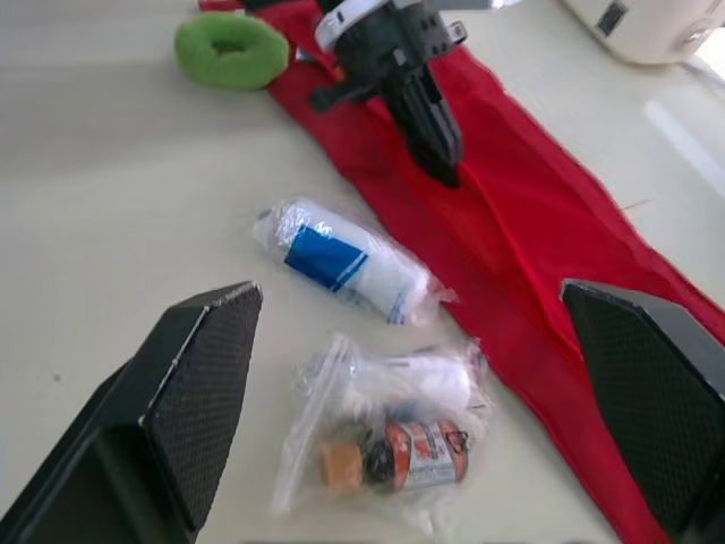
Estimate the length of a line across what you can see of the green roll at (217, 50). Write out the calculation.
True size ~ 7.3 cm
Edges: (175, 47), (288, 55)
Size in pixels = sqrt((288 - 175)**2 + (55 - 47)**2) = 113 px
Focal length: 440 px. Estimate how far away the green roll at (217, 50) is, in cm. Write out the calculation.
Depth = focal length * true size / size in pixels = 440 * 7.3 / 113 = 28.4 cm
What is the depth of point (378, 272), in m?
0.232
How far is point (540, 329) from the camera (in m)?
0.251
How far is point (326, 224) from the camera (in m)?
0.238
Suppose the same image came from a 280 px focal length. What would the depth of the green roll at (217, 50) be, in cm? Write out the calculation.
Depth = focal length * true size / size in pixels = 280 * 7.3 / 113 = 18.1 cm
